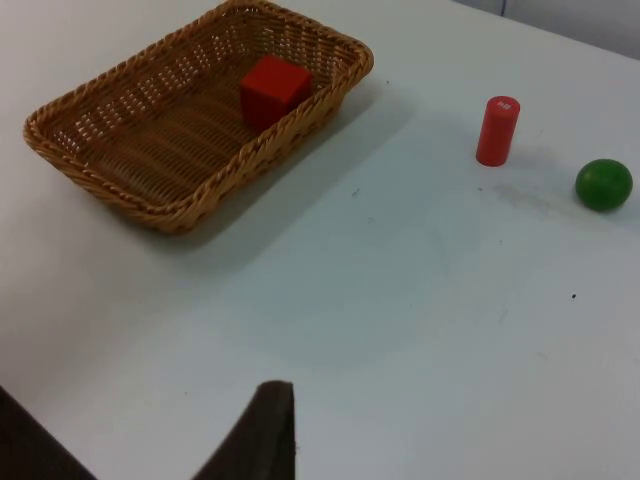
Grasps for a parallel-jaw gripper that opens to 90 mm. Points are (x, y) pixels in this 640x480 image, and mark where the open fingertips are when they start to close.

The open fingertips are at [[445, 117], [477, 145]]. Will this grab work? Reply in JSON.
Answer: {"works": false, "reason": "slips"}

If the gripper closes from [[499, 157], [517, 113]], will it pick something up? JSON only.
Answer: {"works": true}

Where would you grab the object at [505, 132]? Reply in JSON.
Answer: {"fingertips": [[469, 128], [524, 137]]}

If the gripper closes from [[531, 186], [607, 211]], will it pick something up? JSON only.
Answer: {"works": false, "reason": "finger_hits_object"}

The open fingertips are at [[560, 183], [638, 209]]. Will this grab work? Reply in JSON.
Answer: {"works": true}

